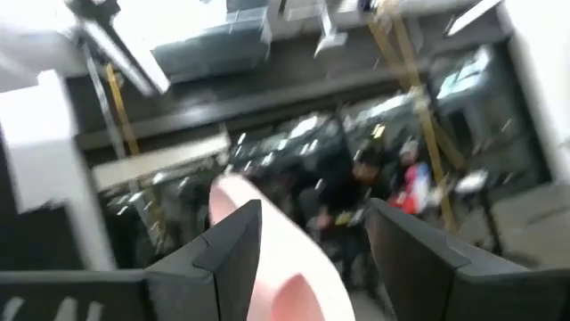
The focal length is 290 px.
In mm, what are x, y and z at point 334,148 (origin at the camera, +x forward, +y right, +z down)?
(4147, 628, -180)

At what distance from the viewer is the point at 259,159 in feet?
13.04

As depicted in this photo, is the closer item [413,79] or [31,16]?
[31,16]

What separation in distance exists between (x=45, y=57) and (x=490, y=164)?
599.0 cm

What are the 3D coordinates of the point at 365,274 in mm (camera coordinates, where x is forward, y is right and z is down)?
(3199, 833, 1256)

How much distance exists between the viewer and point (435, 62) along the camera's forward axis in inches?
172.68

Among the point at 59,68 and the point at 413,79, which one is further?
the point at 413,79

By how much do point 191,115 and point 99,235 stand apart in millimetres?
1761

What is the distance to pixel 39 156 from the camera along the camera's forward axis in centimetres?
321.2

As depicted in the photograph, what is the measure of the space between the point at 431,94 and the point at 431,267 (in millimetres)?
4865

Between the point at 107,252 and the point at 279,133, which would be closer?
the point at 107,252

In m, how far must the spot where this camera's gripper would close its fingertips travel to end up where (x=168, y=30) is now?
2.77

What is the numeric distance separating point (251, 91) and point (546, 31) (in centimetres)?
403.5

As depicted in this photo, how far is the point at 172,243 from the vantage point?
360.3cm

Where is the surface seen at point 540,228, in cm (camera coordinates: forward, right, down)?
(335.2, 292.5, 79.3)

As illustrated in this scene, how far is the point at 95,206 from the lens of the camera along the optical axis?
3319 mm

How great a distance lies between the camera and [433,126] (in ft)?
14.13

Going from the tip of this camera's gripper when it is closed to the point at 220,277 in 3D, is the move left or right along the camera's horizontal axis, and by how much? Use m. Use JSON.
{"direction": "left", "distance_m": 0.025}

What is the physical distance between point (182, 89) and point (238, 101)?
2.339ft

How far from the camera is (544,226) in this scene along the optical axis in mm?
3375

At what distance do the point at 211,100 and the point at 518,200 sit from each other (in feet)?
15.89

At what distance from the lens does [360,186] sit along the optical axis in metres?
4.01

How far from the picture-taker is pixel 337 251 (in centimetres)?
352.0

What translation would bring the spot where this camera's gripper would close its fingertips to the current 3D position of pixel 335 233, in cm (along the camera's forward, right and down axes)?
(334.8, 52.5, 84.3)

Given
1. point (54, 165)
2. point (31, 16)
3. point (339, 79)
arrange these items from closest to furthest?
point (31, 16) < point (54, 165) < point (339, 79)

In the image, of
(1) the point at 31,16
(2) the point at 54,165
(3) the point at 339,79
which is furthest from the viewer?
(3) the point at 339,79

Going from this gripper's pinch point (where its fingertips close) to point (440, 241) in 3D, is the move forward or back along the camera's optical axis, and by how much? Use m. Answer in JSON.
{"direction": "back", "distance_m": 0.038}
